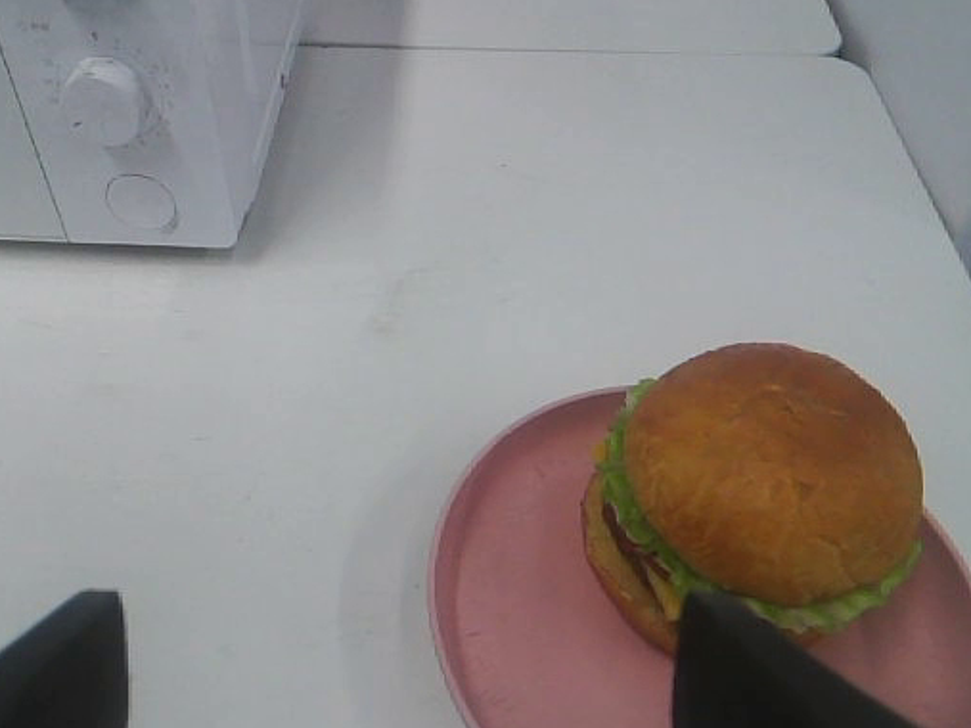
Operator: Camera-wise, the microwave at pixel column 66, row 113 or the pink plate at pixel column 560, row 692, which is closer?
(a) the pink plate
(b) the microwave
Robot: a
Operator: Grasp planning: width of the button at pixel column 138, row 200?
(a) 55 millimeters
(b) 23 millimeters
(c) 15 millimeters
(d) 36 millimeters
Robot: d
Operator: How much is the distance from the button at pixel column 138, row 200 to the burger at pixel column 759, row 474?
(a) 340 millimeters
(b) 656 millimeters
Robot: a
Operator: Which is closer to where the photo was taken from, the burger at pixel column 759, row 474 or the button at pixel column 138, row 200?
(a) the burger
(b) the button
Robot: a
